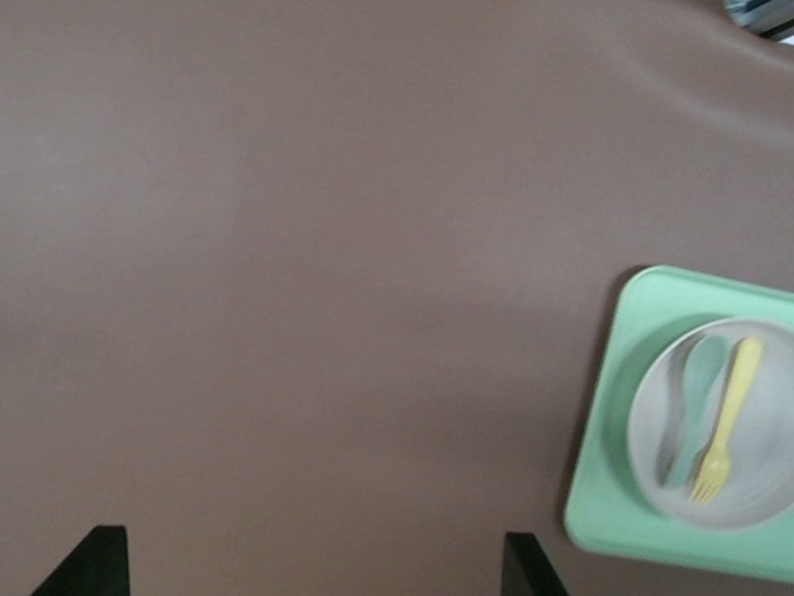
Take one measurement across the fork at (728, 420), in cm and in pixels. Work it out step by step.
Actual span ≈ 15.6 cm
Edges: (702, 503), (755, 339)
Apparent span = √((755 - 702)² + (503 - 339)²) = 172 px
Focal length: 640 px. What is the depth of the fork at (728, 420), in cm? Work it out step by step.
Distance = focal length × actual span / apparent span = 640 × 15.6 / 172 = 58.0 cm
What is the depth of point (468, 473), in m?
0.58
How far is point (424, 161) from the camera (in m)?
0.54
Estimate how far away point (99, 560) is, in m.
0.13
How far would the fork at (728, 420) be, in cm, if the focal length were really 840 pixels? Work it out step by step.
Distance = focal length × actual span / apparent span = 840 × 15.6 / 172 = 76.2 cm
